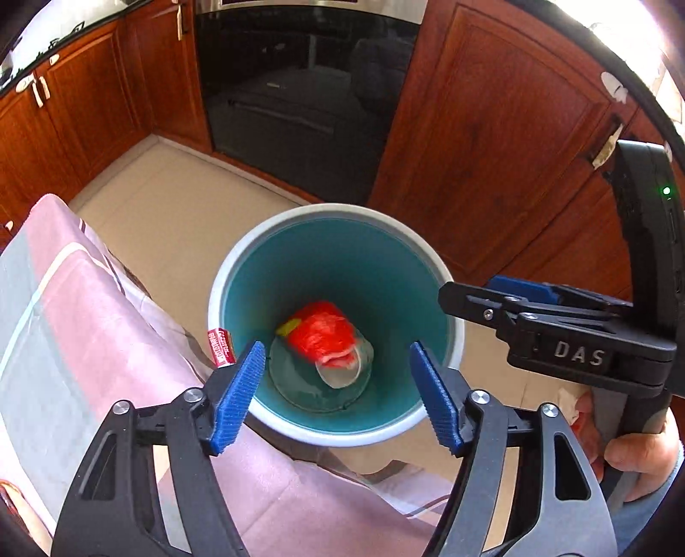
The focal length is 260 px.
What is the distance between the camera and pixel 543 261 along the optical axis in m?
0.448

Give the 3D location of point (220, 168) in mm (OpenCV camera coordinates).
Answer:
(-448, -430, 899)

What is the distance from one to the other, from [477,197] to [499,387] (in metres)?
0.540

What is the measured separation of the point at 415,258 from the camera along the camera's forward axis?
0.271 m

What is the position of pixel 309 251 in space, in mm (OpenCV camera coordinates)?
(-30, -32, 307)

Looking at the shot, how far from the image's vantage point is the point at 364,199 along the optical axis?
24.91 inches

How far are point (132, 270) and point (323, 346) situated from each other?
0.724 m

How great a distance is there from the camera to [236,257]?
0.233m

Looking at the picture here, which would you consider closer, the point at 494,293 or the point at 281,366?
the point at 494,293

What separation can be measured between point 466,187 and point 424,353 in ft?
1.520

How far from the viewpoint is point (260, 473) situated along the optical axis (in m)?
0.110

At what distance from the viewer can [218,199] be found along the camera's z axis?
0.824m

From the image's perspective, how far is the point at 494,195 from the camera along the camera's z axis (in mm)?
423

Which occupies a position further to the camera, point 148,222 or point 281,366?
point 148,222

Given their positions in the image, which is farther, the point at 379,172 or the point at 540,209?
the point at 379,172

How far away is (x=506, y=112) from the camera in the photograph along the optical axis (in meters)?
0.292

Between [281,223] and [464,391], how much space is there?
226mm

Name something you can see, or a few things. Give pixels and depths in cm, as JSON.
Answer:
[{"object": "red label", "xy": [221, 347], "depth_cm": 19.3}, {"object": "teal bin", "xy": [240, 274], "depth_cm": 24.6}, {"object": "dark oven", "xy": [296, 86], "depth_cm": 45.6}, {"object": "red plastic bag", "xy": [319, 332], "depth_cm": 33.1}, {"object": "white paper cup", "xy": [341, 373], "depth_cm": 32.8}]
